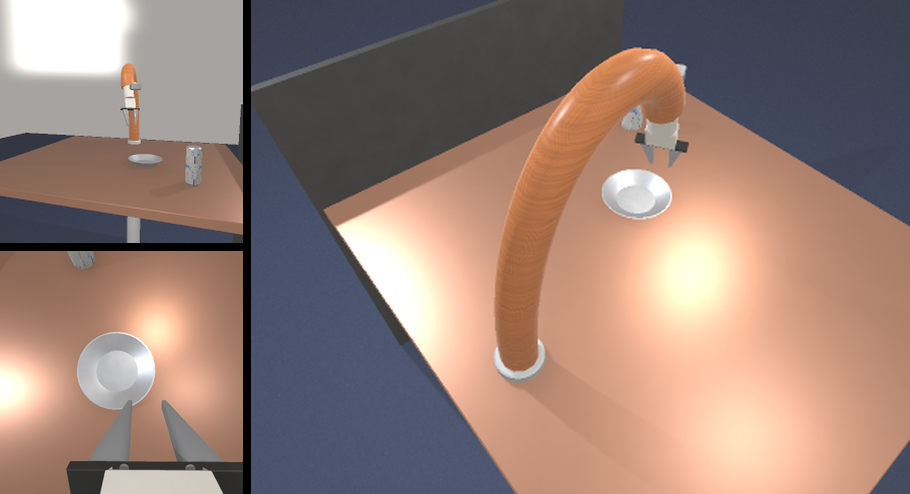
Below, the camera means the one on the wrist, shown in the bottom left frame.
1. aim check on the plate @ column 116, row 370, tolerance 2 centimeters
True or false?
False
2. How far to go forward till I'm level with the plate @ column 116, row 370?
0.18 meters
